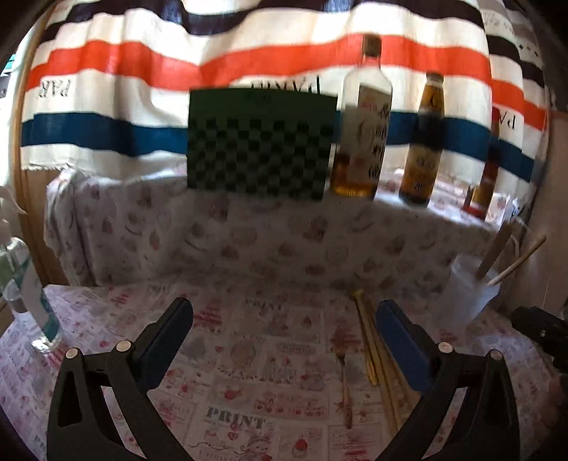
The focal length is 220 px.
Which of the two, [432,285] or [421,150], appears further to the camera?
[432,285]

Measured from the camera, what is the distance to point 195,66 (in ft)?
0.834

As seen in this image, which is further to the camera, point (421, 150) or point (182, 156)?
point (182, 156)

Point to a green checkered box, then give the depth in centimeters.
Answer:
(259,142), 22.8 centimeters

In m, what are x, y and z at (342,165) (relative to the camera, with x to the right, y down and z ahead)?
(0.081, -0.097, 0.275)

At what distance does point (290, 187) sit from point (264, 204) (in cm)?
4.5

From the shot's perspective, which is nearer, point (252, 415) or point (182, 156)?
point (252, 415)

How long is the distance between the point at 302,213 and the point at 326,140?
0.100m

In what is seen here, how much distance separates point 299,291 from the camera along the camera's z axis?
0.323 meters

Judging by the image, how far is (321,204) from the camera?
0.913 feet

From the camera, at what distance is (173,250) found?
1.027 feet

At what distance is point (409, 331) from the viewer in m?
0.075

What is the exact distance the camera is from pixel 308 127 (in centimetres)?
21.8

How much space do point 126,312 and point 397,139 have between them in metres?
0.499

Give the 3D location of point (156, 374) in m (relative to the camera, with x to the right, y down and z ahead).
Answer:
(-0.049, 0.053, 0.062)

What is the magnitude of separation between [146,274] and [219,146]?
263 millimetres

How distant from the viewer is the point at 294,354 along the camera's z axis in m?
0.219

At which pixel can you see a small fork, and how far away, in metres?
(345, 387), 0.181 metres

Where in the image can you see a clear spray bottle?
(21, 284)

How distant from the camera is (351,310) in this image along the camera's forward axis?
0.295m

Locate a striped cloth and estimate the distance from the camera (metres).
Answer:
[178, 64], 0.238 metres
